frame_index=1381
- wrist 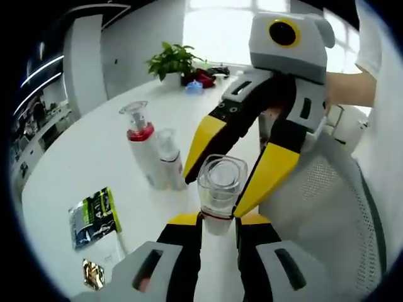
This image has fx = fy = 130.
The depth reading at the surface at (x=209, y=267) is 14 cm.
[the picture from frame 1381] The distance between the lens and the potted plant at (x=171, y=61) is 66 cm.
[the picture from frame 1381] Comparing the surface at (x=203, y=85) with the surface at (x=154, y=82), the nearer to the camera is the surface at (x=203, y=85).
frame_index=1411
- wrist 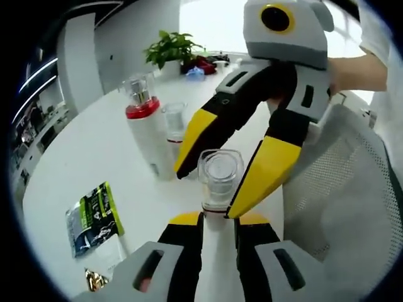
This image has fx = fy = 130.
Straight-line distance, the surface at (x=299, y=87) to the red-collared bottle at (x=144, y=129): 16 cm.
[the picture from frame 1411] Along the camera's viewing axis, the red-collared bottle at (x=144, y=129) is 14 cm out.
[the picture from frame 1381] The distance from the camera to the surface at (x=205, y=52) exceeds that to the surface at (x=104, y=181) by 145 cm.
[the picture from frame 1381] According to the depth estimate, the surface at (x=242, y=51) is 161 cm from the camera.
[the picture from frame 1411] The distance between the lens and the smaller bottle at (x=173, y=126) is 14 cm.
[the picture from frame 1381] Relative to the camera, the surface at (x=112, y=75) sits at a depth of 193 cm.
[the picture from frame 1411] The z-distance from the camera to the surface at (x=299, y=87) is 7 cm.
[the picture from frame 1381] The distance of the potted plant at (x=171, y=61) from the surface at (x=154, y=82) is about 64 cm.
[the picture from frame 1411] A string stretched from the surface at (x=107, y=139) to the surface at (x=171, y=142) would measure 30 cm.
